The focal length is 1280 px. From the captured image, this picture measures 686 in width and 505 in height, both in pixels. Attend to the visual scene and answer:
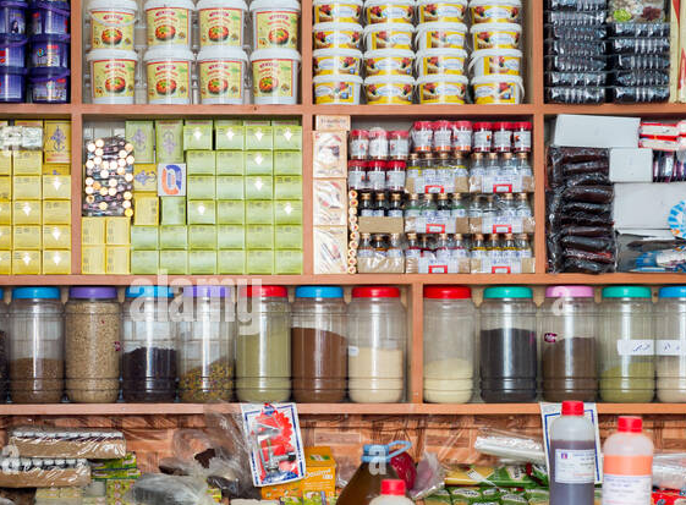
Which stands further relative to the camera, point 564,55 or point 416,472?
point 564,55

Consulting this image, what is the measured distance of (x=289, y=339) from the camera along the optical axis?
11.8 feet

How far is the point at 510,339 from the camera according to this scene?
3.65 metres

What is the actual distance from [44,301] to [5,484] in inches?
22.5

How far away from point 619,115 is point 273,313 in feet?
3.75

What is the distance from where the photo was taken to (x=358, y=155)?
12.3 ft

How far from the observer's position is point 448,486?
3466 millimetres

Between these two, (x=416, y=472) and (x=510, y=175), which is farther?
(x=510, y=175)

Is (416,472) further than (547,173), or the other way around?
(547,173)

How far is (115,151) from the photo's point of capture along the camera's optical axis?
3.63m

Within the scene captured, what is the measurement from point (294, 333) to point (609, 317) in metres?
0.91

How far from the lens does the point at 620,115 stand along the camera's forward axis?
383cm

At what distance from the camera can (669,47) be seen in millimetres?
3860

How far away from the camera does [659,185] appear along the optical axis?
383 cm

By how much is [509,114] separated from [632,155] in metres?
0.37

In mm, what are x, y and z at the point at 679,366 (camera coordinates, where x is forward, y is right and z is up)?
(3727, 939, -325)

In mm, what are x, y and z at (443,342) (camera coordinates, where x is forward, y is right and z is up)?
(3694, 282, -259)

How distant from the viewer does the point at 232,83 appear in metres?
3.66

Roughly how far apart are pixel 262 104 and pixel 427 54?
0.51 m

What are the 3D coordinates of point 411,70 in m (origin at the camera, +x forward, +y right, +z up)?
(3.85, 0.19, 0.53)

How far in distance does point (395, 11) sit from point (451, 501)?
1403mm
